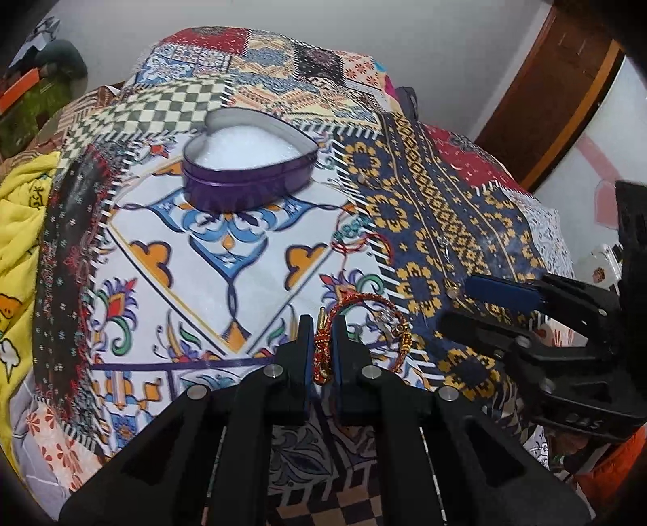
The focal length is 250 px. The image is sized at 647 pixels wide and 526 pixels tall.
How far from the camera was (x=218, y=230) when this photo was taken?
0.141 m

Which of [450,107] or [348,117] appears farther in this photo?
[450,107]

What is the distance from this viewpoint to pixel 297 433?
0.304ft

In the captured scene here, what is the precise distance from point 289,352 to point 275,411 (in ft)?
0.096

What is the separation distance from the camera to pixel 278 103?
0.717 ft

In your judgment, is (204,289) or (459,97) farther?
(459,97)

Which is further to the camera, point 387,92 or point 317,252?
point 387,92

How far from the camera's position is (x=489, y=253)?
0.191m

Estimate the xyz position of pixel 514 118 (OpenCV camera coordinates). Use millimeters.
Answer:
(1470, -1096, 1253)

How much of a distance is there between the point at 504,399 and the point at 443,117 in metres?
2.118

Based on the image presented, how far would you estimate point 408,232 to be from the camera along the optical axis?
7.62 inches

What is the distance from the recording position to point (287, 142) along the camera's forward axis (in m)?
0.183

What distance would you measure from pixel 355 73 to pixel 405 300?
70.5 centimetres

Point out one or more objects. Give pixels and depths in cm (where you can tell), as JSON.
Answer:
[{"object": "purple heart-shaped tin", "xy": [251, 170], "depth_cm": 13.6}, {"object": "wooden door", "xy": [566, 81]}, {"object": "small silver pendant", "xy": [445, 251], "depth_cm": 20.4}, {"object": "patchwork bedspread", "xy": [227, 259], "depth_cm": 13.1}]

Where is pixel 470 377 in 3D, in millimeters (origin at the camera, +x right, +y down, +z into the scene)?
(85, 68, 115)

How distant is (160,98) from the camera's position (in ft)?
0.584

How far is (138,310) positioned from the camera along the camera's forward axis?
0.327 ft

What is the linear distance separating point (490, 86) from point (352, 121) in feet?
6.924
